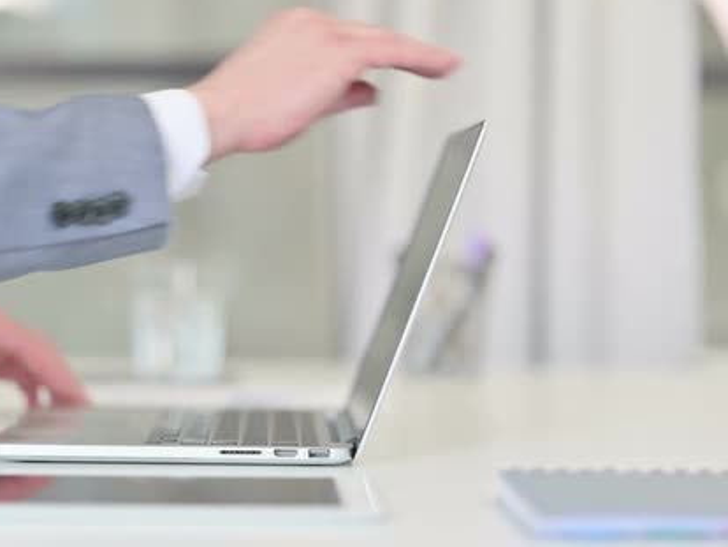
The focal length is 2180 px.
<question>Is the silver laptop lid at (414, 277) farther from the camera than the tablet on desk at (148, 498), or is it the other way around? Use a full sentence.</question>
<answer>Looking at the silver laptop lid at (414, 277) and the tablet on desk at (148, 498), the one further back is the silver laptop lid.</answer>
<question>What is the depth value of the laptop at (264, 424), in cm? Use a full sentence.</question>
<answer>Looking through the camera, the laptop at (264, 424) is about 143 cm away.</answer>
<question>Say the depth of the laptop keyboard at (240, 428). (Unit: cm) Use a full sentence.</question>
<answer>Measured from the camera, the laptop keyboard at (240, 428) is 140 cm away.</answer>
<question>How far back from the lens is the spot at (677, 13), in cm? Use a full sentence.</question>
<answer>Judging by eye, the spot at (677, 13) is 211 cm from the camera.</answer>
<question>Range to the white shirt cuff at (182, 139), in cm? Use a full sentence.</question>
<answer>Relative to the camera, the white shirt cuff at (182, 139) sits at a depth of 126 cm.</answer>
<question>How far is the white shirt cuff at (182, 139) away from the silver laptop lid at (414, 277), in cm? Use a full sentence.</question>
<answer>The distance from the white shirt cuff at (182, 139) to the silver laptop lid at (414, 277) is 22 cm.</answer>
<question>Relative to the camera, is the spot at (602, 173) nearer than the spot at (145, 108)? Reply YES or NO.</question>
<answer>NO.</answer>
